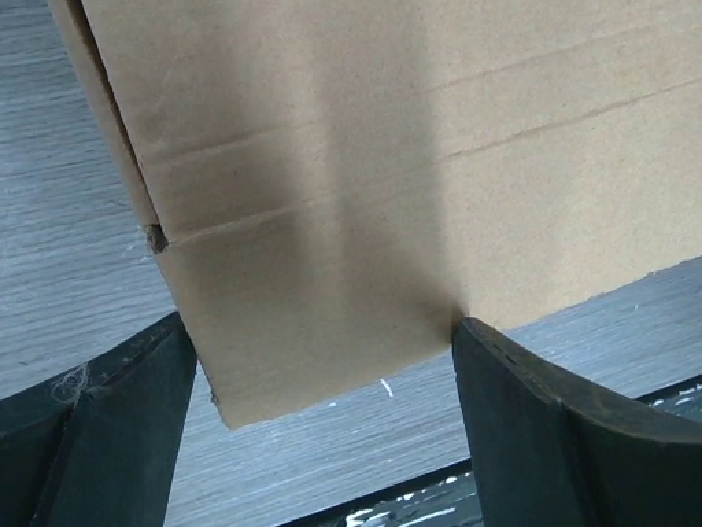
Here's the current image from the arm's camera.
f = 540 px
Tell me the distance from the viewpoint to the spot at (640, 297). 0.301 m
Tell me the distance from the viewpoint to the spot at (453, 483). 0.311 m
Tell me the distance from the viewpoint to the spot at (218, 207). 0.114 m
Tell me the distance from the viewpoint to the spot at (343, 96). 0.113 m
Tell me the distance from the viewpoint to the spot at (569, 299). 0.161 m
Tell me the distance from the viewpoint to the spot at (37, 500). 0.068 m
